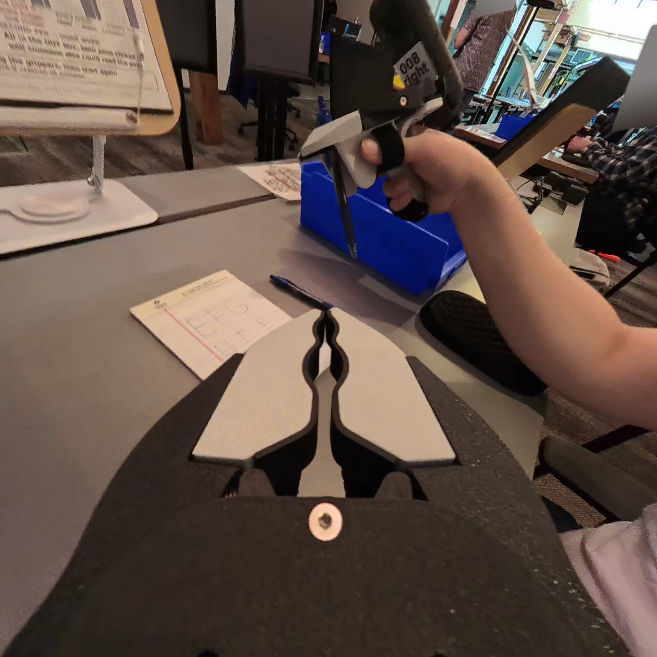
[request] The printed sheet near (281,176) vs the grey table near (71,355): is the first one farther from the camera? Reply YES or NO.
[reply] YES.
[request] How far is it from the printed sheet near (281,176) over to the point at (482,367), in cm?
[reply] Approx. 61.3 cm.
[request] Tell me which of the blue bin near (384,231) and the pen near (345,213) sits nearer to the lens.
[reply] The pen.
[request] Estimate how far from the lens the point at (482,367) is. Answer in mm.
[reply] Approx. 356 mm.
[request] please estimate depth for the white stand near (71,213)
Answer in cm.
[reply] Approx. 38.7 cm.
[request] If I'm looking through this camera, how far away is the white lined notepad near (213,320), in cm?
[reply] Approx. 31.9 cm.
